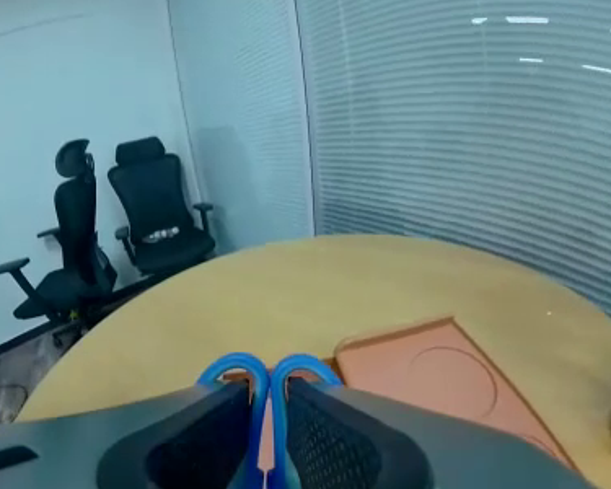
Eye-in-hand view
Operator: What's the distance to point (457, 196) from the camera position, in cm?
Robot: 58 cm, roughly.
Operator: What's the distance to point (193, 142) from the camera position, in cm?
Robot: 147 cm, roughly.
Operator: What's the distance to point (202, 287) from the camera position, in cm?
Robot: 46 cm, roughly.
